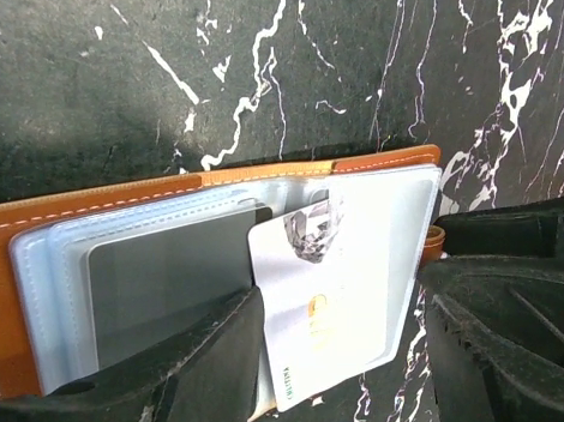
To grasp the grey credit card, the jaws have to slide left.
